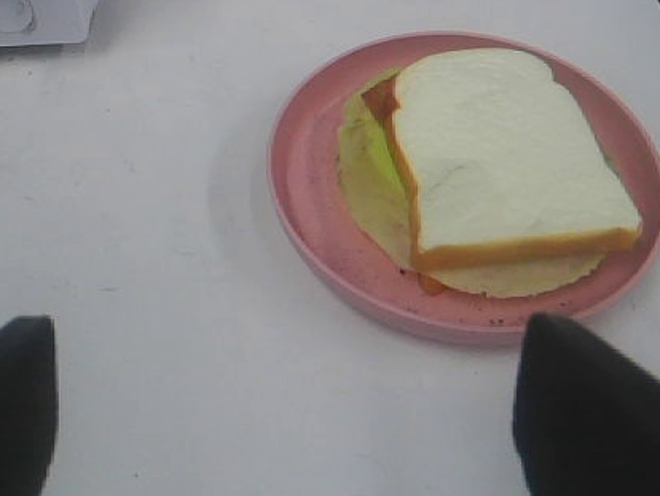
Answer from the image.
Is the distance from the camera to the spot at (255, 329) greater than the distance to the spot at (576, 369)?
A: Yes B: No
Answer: A
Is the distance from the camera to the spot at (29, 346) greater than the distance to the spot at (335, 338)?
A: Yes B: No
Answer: B
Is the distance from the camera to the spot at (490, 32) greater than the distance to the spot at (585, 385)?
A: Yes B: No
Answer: A
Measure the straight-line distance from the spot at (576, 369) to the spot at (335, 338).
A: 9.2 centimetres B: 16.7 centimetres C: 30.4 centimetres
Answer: C
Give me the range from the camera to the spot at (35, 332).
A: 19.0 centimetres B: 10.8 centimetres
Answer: B
